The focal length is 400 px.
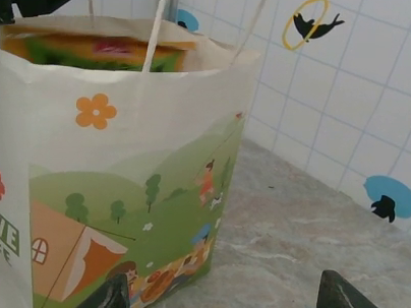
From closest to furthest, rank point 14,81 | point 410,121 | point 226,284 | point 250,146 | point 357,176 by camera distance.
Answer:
1. point 14,81
2. point 226,284
3. point 410,121
4. point 357,176
5. point 250,146

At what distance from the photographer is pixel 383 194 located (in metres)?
0.639

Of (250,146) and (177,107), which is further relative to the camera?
(250,146)

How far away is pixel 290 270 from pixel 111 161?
1.020 feet

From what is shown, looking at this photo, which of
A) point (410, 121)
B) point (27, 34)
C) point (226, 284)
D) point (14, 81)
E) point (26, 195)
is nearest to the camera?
point (14, 81)

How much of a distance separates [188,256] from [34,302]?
15.0 cm

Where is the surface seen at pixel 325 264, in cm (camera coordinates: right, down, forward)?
(15.7, 14.4, 51.5)

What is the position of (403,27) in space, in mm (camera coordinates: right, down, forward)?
(282, -179, 552)

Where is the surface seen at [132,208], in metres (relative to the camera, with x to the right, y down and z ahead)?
(-0.057, 0.043, 0.313)

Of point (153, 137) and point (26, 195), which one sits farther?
point (153, 137)

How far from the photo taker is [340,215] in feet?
2.013

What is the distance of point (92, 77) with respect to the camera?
0.796 feet

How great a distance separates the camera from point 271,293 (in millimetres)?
462

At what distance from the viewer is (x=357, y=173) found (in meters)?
0.664

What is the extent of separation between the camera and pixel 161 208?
1.099ft

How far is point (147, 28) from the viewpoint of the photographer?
1.291ft

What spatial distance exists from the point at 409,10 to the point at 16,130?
53.1 centimetres

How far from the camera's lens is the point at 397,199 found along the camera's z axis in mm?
625

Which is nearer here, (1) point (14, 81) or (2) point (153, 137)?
(1) point (14, 81)

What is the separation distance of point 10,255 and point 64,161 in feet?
0.352

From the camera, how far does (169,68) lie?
37.7cm

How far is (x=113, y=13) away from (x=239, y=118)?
1.833 feet

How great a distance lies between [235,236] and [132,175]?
0.903ft
